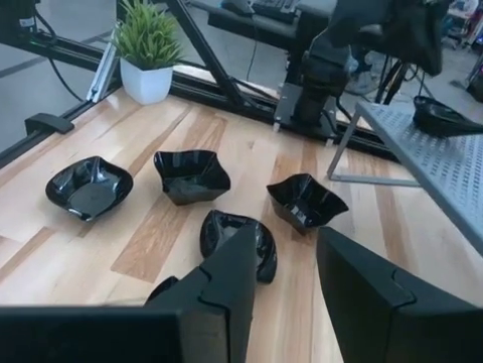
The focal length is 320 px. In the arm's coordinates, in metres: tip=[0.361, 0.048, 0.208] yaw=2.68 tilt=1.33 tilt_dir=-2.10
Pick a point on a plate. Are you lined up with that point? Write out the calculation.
Plate: pixel (218, 230)
Going straight down, the gripper lands: below the picture
Offset right in the picture ≈ -0.009 m
Offset up in the picture ≈ 0.192 m
Picture right, in the arm's axes = (cos(yaw), sin(yaw)) = (cos(2.68), sin(2.68)) = (-0.895, 0.445)
Picture up, in the arm's axes = (-sin(yaw), cos(yaw)) = (-0.445, -0.895)
Move = offset right × picture right + offset up × picture up = -0.009 × (-0.895, 0.445) + 0.192 × (-0.445, -0.895) = (-0.077, -0.176) m
New position = tip + move = (0.361, 0.048) + (-0.077, -0.176) = (0.284, -0.128) m
Distance to move = √((-0.077)² + (-0.176)²) = 0.192 m
Lined up (within 0.02 m)? 0.192 ≥ 0.02, so no
